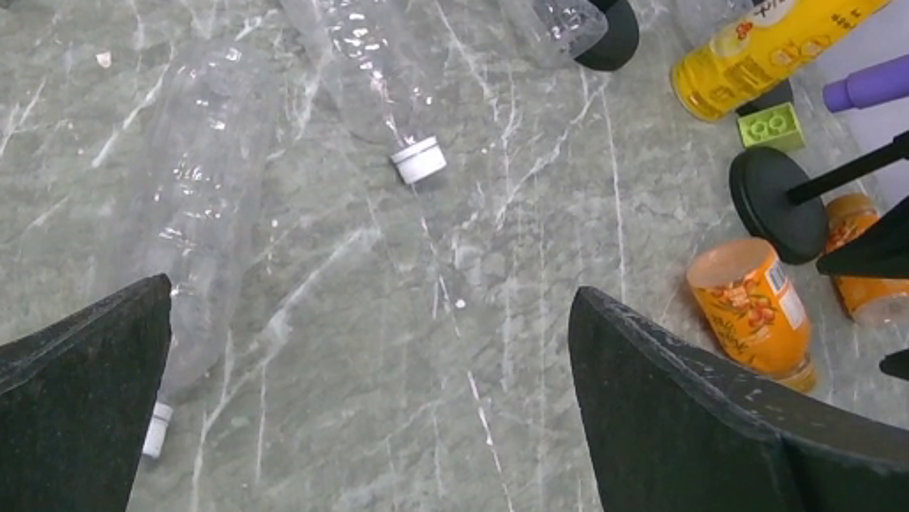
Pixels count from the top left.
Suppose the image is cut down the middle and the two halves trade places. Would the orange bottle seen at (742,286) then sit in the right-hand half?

No

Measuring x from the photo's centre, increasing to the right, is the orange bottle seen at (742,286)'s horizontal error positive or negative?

Positive

